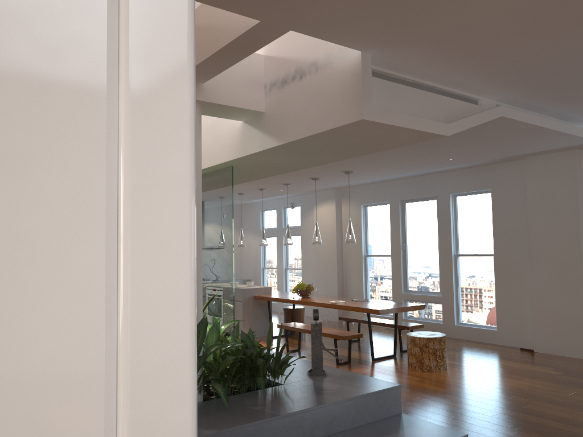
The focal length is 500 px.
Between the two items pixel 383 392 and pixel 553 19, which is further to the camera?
pixel 383 392

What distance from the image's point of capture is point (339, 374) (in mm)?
4348

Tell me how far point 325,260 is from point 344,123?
7378mm

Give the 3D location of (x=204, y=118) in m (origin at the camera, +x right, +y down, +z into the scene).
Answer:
(-0.86, -0.99, 5.00)

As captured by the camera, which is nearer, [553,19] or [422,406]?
[553,19]

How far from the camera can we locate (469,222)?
26.6ft

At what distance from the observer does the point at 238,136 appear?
4.45 meters

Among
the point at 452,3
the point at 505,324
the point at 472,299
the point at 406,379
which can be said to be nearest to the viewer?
the point at 452,3

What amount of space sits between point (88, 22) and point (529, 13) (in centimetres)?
310

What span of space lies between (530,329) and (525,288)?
1.86 ft

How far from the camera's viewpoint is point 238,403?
3.56 m

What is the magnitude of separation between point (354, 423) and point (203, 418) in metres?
1.12

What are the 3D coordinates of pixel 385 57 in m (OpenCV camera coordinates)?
(0.62, -1.07, 3.33)

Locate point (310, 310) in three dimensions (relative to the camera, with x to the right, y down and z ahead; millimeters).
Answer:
(408, 2027, 11130)

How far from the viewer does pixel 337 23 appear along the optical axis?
283 cm

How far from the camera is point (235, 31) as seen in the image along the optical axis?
3.00 meters

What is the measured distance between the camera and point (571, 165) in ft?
21.7

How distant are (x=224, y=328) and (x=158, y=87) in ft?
14.6

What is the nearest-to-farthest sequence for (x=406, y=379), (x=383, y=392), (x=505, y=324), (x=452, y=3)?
(x=452, y=3)
(x=383, y=392)
(x=406, y=379)
(x=505, y=324)

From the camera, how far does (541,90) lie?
411cm

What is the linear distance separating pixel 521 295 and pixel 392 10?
578 centimetres

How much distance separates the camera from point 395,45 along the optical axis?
3142 mm
